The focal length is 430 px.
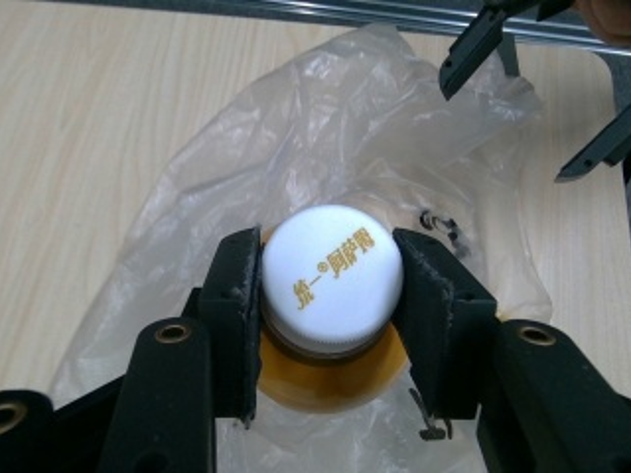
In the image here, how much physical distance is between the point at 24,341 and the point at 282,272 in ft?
0.88

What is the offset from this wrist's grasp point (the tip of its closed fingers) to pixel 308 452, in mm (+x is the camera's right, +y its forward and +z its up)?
(-6, 71, -86)

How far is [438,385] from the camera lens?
78 millimetres

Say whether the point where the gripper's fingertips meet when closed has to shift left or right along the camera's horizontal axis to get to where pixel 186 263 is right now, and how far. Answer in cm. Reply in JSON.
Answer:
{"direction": "left", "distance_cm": 6.6}

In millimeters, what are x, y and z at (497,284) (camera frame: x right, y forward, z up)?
(120, 290, -32)

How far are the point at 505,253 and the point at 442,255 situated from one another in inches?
9.12

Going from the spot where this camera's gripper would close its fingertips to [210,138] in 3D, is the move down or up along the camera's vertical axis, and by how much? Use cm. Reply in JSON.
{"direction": "up", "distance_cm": 6.2}

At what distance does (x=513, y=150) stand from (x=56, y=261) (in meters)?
0.34

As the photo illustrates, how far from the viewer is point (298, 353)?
9.5 centimetres

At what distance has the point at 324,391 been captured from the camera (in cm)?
9.7

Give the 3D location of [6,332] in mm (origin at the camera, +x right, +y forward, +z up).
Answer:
(-208, 274, -65)

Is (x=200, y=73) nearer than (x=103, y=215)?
No

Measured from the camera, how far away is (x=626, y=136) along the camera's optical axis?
187 millimetres

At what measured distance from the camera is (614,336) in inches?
11.14

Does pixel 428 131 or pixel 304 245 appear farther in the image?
pixel 428 131

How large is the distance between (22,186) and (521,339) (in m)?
0.36

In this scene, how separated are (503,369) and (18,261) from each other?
1.078 ft

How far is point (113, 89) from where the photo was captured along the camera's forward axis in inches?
13.50

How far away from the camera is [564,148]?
1.082 feet

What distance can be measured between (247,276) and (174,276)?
135 mm

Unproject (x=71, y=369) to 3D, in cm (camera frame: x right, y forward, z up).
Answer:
(-15.5, 26.2, -8.5)

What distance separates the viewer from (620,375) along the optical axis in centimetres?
27.4

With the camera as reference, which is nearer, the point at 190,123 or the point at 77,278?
the point at 77,278

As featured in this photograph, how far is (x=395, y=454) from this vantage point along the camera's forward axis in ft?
0.66

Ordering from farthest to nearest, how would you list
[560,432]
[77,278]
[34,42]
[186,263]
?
[34,42]
[77,278]
[186,263]
[560,432]

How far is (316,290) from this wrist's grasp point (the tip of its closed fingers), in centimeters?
2.4

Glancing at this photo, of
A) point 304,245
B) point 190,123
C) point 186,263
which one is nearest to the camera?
point 304,245
